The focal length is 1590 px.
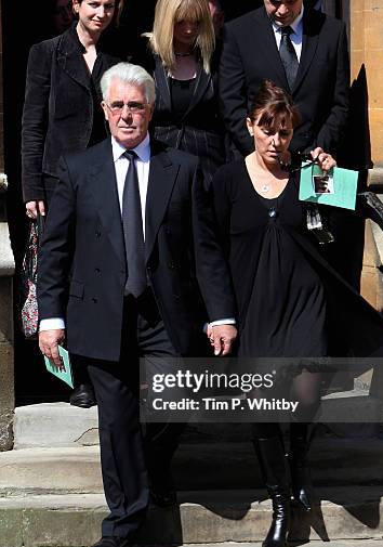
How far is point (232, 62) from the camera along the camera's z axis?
7001 mm

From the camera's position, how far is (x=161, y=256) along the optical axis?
633 centimetres

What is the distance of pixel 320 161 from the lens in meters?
6.48

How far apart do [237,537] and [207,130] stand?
1.80 meters

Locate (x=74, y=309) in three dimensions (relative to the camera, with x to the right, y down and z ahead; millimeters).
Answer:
(-470, 143, 6348)

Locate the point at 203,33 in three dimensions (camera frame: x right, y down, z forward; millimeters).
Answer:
(54, -1041, 6876)

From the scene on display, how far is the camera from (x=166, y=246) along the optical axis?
6344 mm

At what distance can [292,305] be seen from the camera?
6.55 meters

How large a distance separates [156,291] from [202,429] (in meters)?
1.13

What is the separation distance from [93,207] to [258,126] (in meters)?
0.76

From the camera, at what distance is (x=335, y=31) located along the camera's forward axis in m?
7.13

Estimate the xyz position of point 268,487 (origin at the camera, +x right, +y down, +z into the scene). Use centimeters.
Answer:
(32, 88, 653)

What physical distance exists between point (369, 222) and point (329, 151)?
23.3 inches

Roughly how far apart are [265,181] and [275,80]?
0.64 meters

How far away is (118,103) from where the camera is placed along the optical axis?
20.6ft

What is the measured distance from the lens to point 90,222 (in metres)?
6.32

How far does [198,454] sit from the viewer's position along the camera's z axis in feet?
23.1

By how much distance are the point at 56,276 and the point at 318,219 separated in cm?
111
